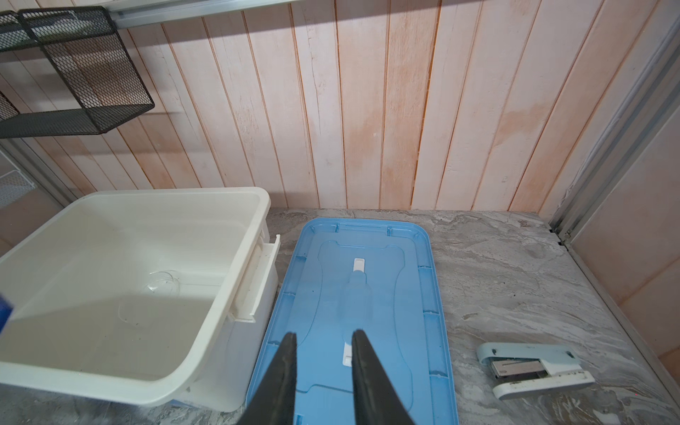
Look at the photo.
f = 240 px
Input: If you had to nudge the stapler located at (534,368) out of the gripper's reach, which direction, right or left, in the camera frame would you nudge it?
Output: Right.
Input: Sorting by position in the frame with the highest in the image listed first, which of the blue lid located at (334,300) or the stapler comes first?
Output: The blue lid.
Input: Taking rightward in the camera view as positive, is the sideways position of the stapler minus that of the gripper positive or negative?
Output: Positive.
